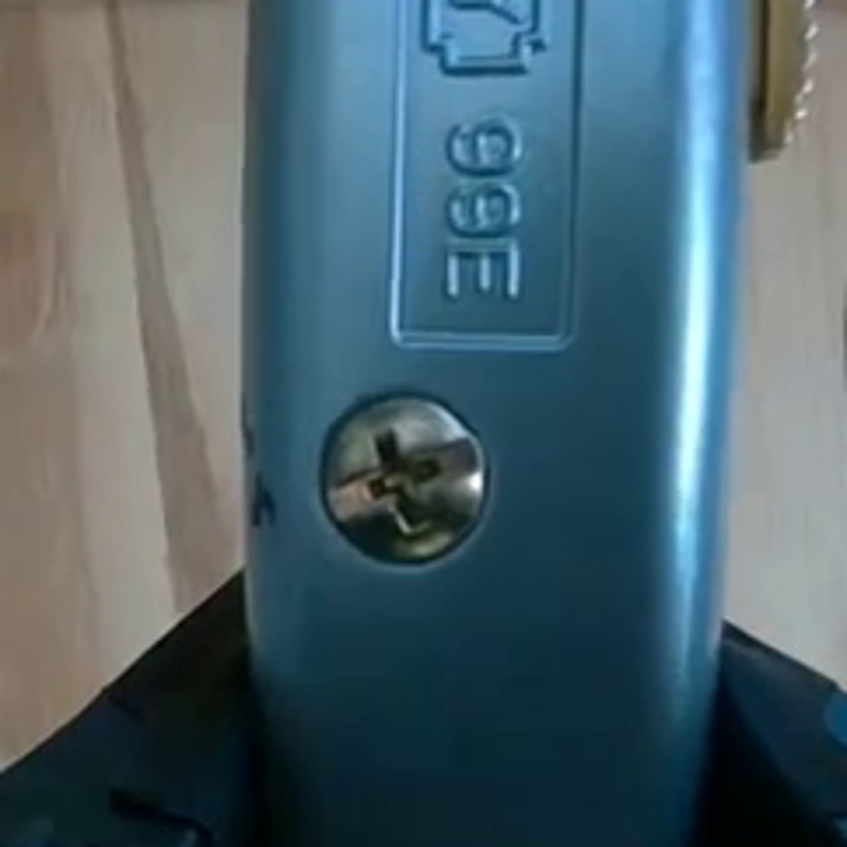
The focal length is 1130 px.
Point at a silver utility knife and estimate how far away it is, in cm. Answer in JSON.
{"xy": [498, 68], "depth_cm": 6.6}
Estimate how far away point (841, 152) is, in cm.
21.3
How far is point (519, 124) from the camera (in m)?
0.066
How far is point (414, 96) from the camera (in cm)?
6.7
